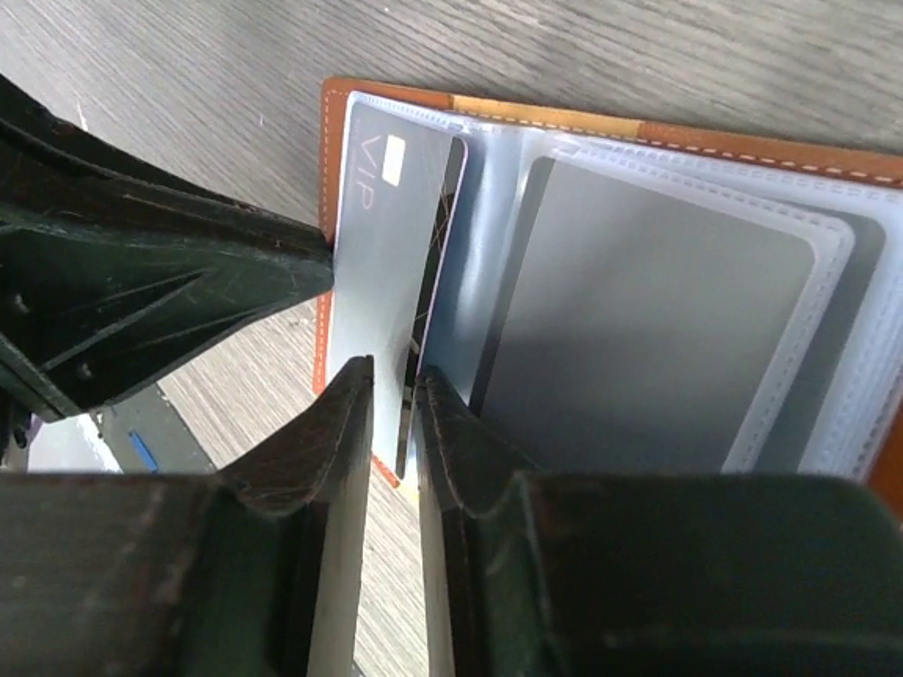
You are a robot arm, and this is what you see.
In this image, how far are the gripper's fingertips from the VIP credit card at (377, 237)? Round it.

Approx. 4 centimeters.

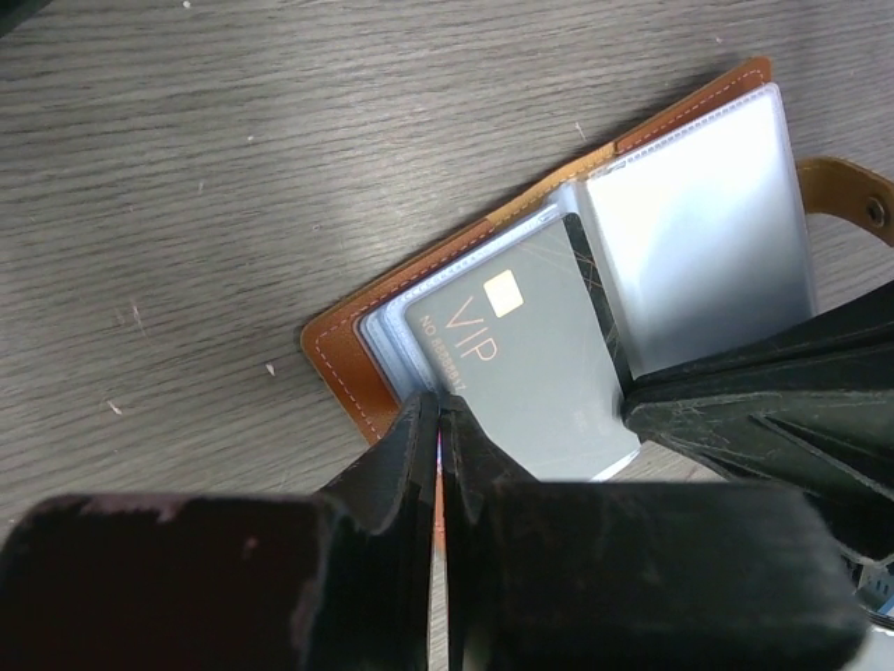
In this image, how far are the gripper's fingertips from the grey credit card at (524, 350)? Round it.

Approx. 3 centimeters.

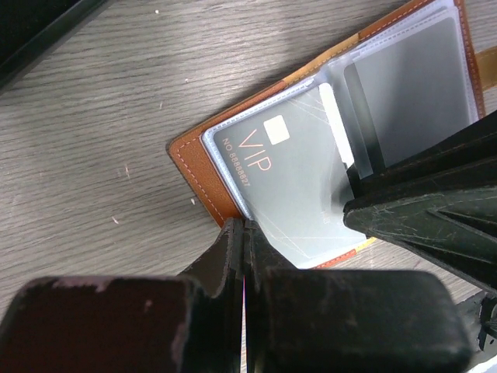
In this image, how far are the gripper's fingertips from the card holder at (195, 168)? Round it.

Approx. 4 centimeters.

